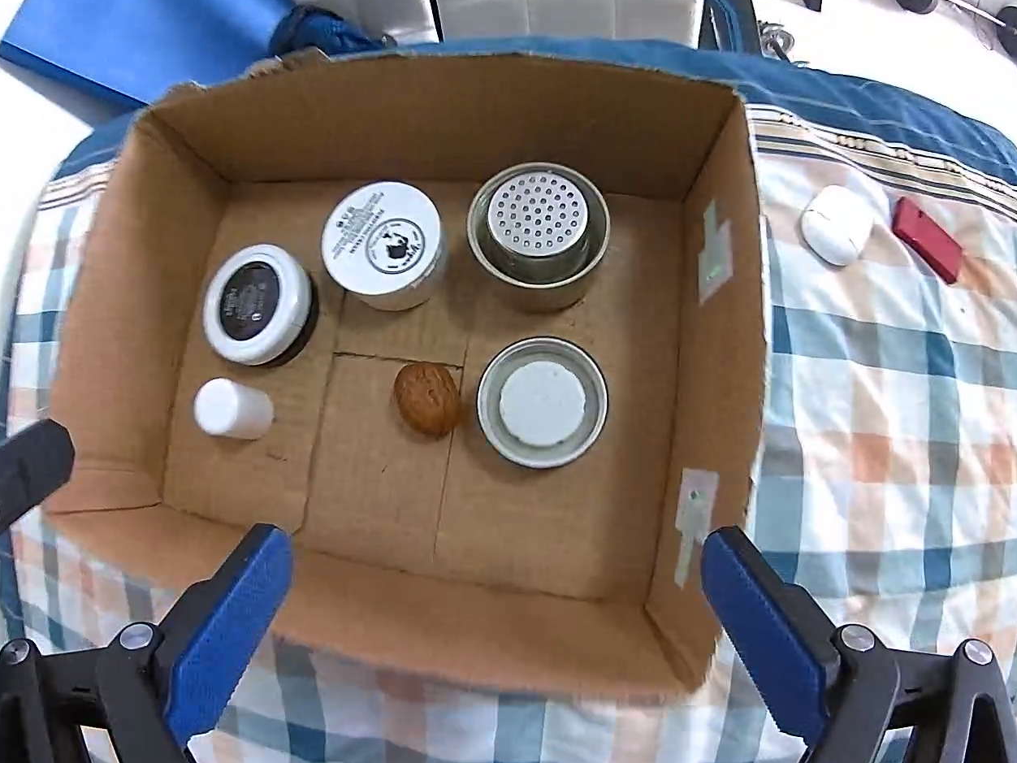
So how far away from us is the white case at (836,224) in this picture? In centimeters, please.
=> 25.1
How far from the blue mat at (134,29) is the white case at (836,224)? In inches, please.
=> 31.5
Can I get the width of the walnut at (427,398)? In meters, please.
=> 0.033
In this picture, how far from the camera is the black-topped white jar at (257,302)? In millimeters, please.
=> 266
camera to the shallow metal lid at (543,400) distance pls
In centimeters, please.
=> 24.5
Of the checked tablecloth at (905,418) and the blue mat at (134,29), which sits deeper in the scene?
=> blue mat
